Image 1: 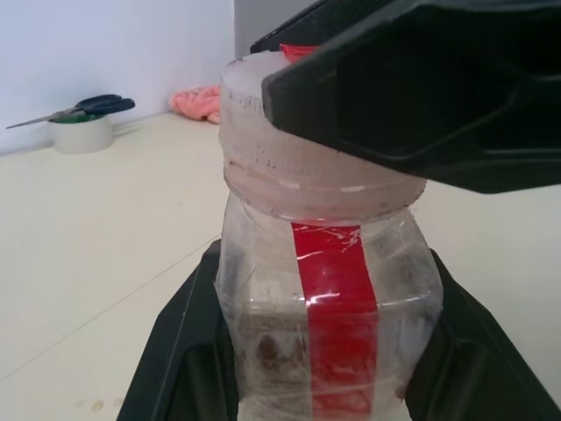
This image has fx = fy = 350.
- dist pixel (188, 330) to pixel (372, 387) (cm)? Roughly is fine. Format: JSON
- {"result_cm": 4}
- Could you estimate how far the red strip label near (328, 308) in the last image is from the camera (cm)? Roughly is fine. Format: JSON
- {"result_cm": 6}
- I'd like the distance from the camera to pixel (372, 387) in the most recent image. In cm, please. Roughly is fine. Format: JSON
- {"result_cm": 6}
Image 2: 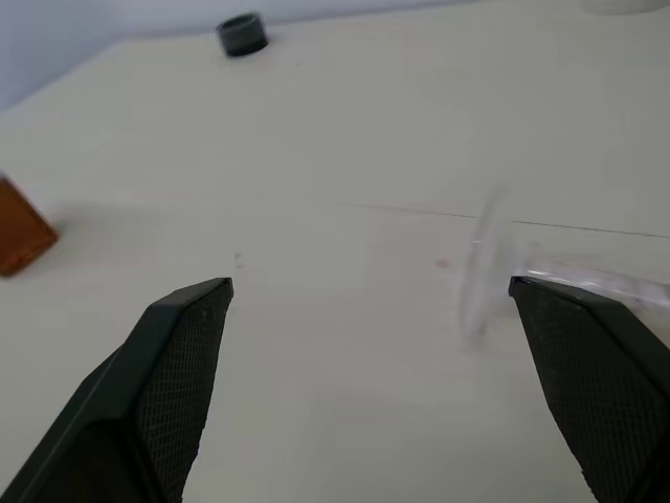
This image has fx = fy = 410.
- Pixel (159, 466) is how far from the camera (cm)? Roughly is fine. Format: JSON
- {"result_cm": 6}
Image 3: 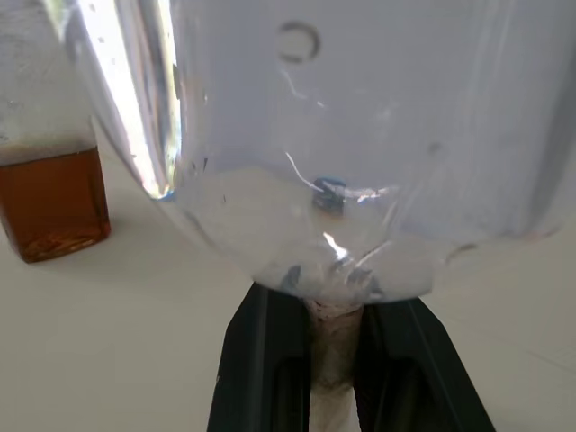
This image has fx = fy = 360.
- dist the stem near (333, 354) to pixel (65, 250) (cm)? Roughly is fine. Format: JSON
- {"result_cm": 23}
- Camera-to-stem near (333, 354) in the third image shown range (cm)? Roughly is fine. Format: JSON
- {"result_cm": 7}
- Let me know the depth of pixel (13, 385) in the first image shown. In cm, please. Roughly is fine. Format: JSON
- {"result_cm": 20}
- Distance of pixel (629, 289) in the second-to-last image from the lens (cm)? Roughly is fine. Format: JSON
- {"result_cm": 18}
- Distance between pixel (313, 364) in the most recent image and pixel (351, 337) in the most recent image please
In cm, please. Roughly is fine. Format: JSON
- {"result_cm": 1}
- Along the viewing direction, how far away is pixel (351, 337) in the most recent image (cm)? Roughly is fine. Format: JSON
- {"result_cm": 7}
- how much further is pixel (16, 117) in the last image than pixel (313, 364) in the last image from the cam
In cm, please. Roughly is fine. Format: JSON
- {"result_cm": 12}
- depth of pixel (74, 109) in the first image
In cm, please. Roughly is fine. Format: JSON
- {"result_cm": 58}
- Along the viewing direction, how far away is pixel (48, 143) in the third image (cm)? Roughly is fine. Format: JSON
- {"result_cm": 20}
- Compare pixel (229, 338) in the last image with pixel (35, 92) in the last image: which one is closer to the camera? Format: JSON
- {"result": "pixel (229, 338) in the last image"}
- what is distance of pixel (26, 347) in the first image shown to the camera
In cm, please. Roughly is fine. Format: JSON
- {"result_cm": 22}
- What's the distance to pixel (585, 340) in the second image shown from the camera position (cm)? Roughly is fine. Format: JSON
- {"result_cm": 7}
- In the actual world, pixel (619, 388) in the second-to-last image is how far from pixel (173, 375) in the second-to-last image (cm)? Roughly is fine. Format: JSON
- {"result_cm": 7}
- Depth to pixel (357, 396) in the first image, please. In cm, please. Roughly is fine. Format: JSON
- {"result_cm": 6}
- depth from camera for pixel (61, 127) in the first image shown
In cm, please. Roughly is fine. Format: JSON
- {"result_cm": 55}
